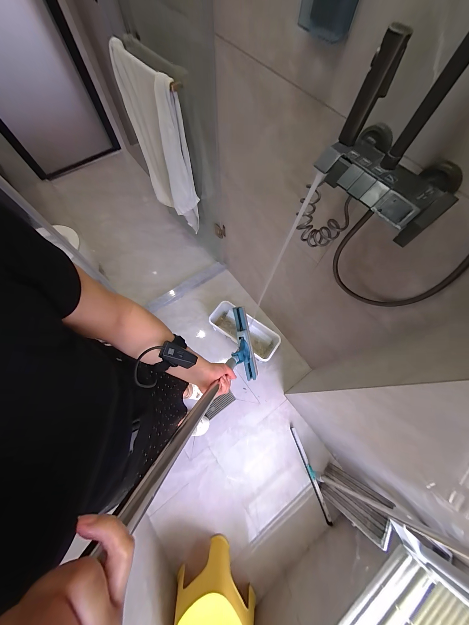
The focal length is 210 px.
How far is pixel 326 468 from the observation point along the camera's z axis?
1.173m

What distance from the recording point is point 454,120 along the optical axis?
1.230 ft

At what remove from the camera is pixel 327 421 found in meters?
0.975

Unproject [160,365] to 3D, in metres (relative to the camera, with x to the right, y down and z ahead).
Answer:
(-0.151, 0.109, 0.433)

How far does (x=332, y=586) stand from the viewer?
0.890 meters

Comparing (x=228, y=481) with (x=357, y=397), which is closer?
(x=357, y=397)

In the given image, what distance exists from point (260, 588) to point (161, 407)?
1.216 metres

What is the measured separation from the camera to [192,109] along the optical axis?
2.681 feet

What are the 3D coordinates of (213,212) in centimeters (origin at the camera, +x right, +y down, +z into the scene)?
(-12.5, -59.1, 125.1)

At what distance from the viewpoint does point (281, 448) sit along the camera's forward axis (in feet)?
4.057

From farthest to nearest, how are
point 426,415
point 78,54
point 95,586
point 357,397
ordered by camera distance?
point 78,54
point 357,397
point 426,415
point 95,586

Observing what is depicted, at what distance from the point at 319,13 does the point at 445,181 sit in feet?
1.314

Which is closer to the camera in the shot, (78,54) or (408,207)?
(408,207)

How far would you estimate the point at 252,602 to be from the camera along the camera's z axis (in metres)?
0.975

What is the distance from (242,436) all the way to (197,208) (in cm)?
140.7

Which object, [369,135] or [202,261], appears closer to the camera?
[369,135]

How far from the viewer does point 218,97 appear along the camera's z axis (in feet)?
2.474

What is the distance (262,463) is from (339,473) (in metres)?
0.398

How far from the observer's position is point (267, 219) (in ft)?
3.153

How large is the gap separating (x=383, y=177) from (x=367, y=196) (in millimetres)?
43

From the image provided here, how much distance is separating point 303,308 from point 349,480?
2.825ft

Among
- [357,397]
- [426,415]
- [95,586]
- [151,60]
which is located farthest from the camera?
[151,60]

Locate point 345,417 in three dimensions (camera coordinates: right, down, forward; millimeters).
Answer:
(411, 387, 782)
